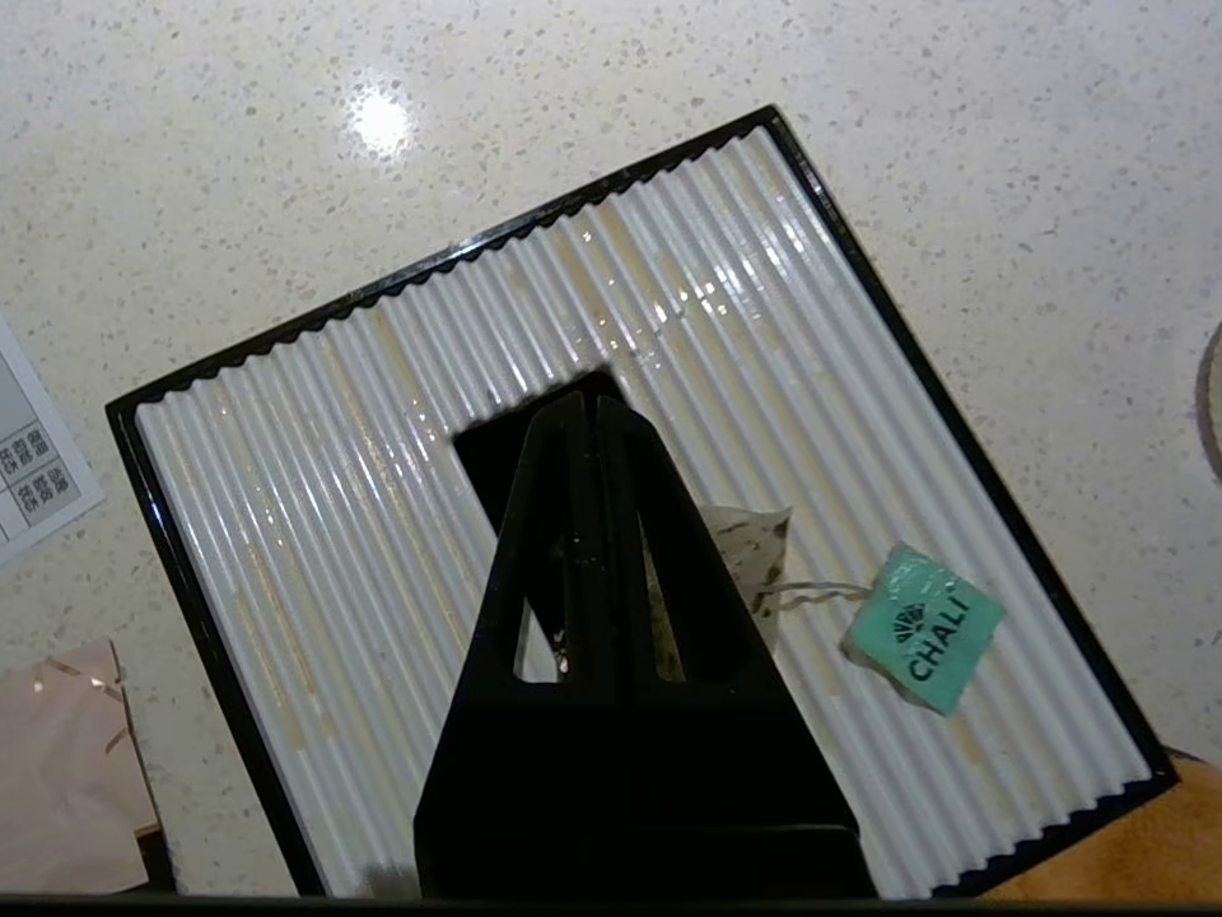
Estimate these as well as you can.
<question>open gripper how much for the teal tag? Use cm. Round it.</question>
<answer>2</answer>
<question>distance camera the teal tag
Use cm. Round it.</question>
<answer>13</answer>
